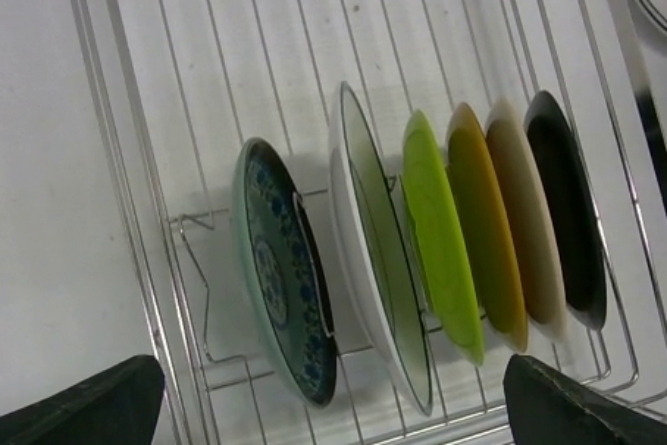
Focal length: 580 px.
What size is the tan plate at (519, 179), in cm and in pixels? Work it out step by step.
Actual size: about 13.4 cm
Edges: (500, 100), (556, 337)
Size in pixels = sqrt((556 - 500)^2 + (337 - 100)^2) = 244 px
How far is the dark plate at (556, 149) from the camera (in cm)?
33.3
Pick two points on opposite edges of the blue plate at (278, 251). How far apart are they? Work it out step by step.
Actual size: about 14.0 cm
Edges: (248, 141), (318, 405)
Size in pixels = sqrt((318 - 248)^2 + (405 - 141)^2) = 273 px
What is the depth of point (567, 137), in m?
0.30
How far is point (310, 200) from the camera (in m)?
0.39
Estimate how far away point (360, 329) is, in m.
0.39
